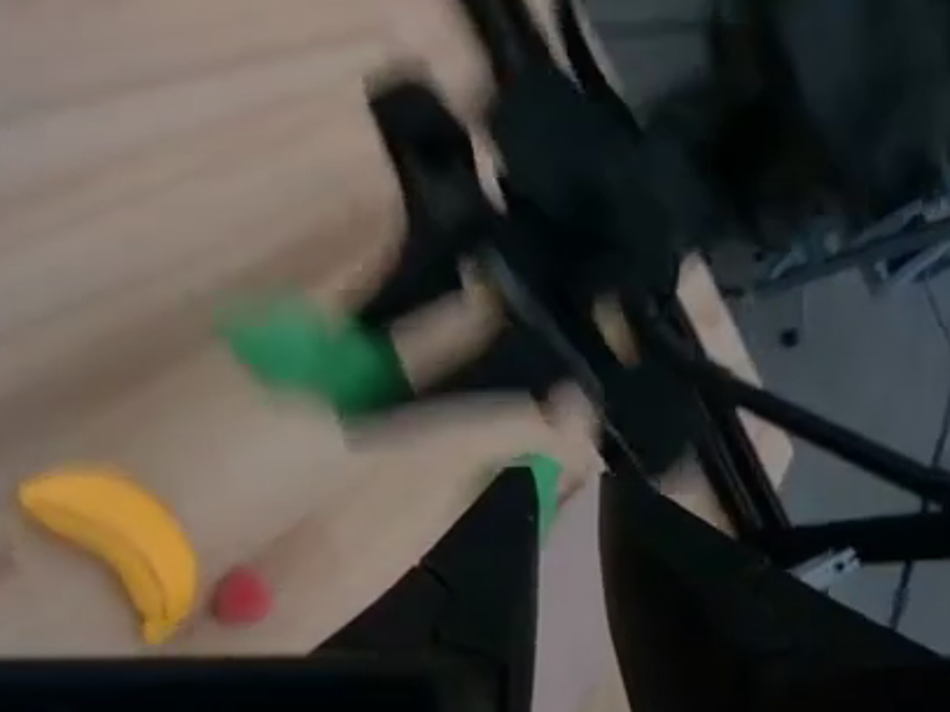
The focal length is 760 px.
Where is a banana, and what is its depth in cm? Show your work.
Position in the image: (96, 510)
Edge pixels: (62, 472), (190, 611)
Size in the image = √((190 - 62)² + (611 - 472)²) = 189 px
Actual size ≈ 8.7 cm
Depth = focal length · actual size / size in the image = 760 · 8.7 / 189 = 35.0 cm
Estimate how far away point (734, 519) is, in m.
0.784
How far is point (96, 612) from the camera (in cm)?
35.5
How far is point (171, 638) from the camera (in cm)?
37.5
